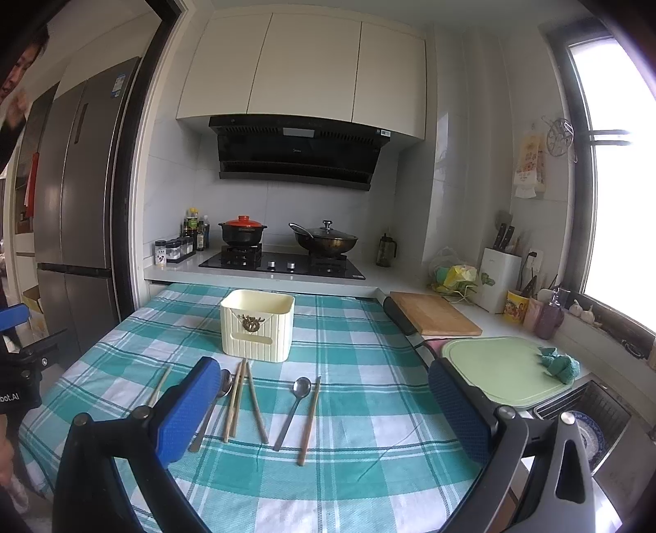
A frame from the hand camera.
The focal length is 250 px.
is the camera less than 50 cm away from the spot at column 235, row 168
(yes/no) no
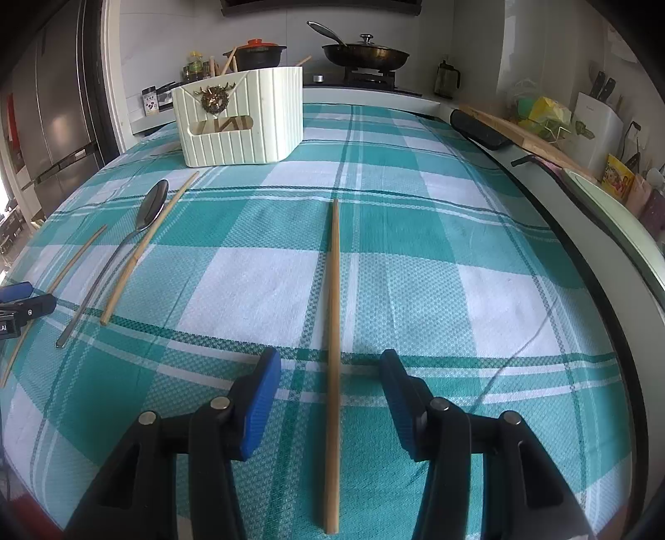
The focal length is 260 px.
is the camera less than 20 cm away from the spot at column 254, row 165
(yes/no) no
